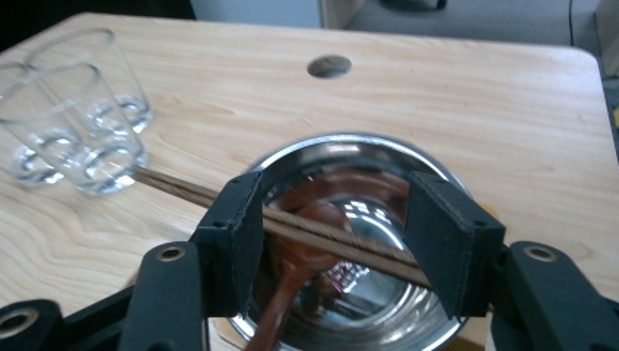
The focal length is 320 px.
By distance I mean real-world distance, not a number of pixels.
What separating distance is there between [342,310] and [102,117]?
0.217 meters

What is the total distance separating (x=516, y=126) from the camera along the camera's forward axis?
25.7cm

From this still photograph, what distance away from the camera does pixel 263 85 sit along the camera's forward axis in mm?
347

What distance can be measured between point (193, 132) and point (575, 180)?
1.028 ft

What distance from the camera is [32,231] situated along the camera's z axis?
25.1 centimetres

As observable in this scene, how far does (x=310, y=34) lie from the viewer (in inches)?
16.32

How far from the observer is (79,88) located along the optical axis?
263 mm

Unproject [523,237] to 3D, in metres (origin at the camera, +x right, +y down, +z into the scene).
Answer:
(0.133, 0.038, 0.194)

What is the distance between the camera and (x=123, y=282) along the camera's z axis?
210 mm

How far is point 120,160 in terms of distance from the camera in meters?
0.259

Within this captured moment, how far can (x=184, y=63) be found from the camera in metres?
0.408

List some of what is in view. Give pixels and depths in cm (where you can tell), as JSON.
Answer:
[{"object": "chopsticks", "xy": [175, 189]}, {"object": "brown spoon", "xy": [292, 269], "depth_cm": 16.0}, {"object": "bowl", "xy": [351, 138], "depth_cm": 20.0}]

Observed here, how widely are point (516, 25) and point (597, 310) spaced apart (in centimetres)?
182.6

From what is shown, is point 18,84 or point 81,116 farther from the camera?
point 18,84

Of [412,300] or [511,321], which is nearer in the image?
[511,321]

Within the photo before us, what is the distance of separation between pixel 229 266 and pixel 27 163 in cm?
33.2

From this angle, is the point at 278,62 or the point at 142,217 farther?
the point at 278,62

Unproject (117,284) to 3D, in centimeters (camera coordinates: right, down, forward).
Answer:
(-12.7, 7.3, 21.0)
